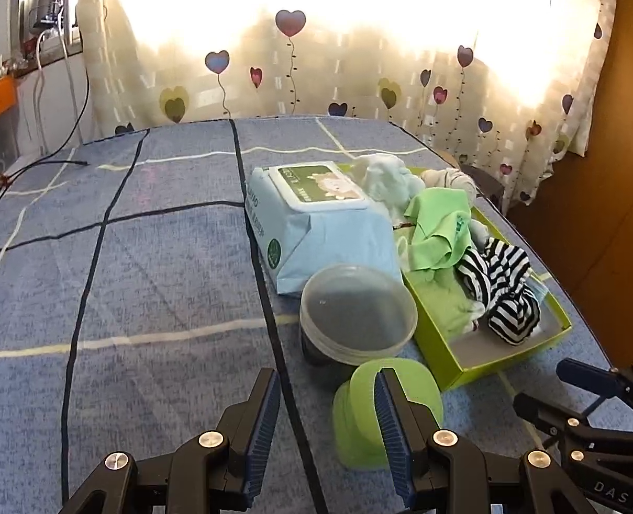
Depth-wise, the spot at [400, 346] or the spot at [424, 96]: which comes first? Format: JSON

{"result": "spot at [400, 346]"}

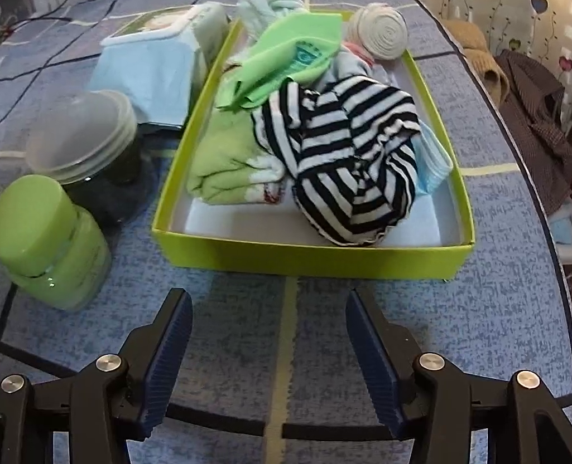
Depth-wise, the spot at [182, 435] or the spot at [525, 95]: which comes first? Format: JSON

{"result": "spot at [182, 435]"}

